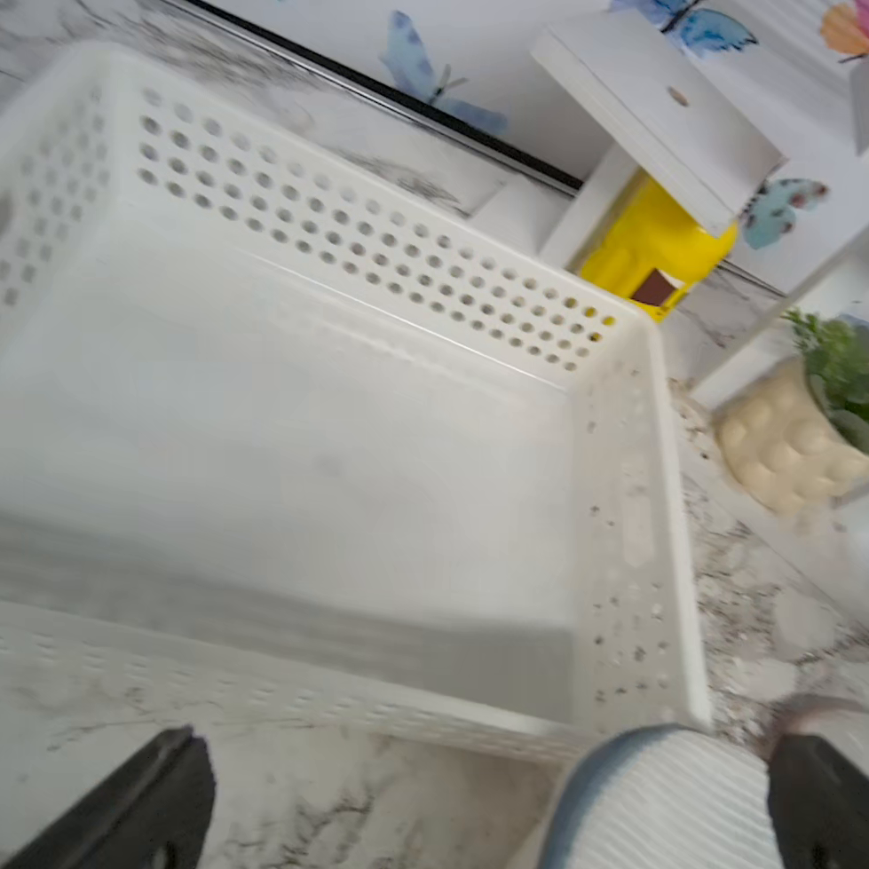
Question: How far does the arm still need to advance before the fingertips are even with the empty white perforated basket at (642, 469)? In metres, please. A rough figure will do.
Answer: approx. 0.23 m

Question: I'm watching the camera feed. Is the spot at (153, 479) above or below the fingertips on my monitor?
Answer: above

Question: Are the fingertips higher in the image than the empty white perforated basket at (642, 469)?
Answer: no

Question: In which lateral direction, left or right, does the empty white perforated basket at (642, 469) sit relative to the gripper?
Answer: right

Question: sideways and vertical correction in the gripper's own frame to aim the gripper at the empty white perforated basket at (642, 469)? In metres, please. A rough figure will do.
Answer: right 0.09 m; down 0.09 m

